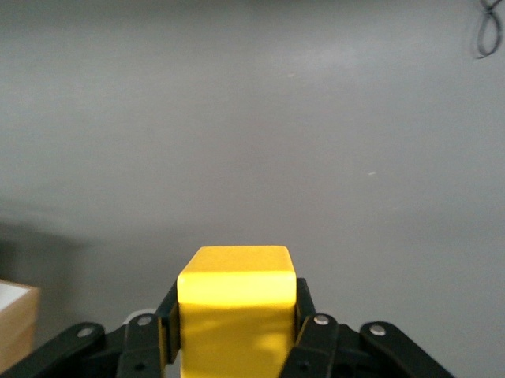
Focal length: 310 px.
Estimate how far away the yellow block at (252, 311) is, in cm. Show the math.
True size ≈ 4.7 cm
Opposite edges: (180, 311), (293, 311)
Size in the image = 293 - 180 = 113 px
Distance = focal length × true size / size in the image = 310 × 4.7 / 113 = 12.9 cm
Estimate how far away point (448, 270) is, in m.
0.606
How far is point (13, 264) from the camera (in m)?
0.603
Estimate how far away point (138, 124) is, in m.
0.545
